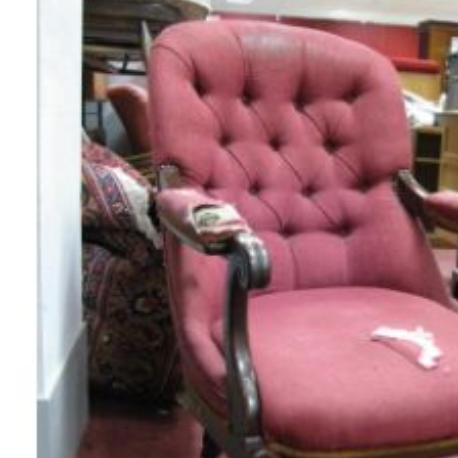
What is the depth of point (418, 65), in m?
5.662
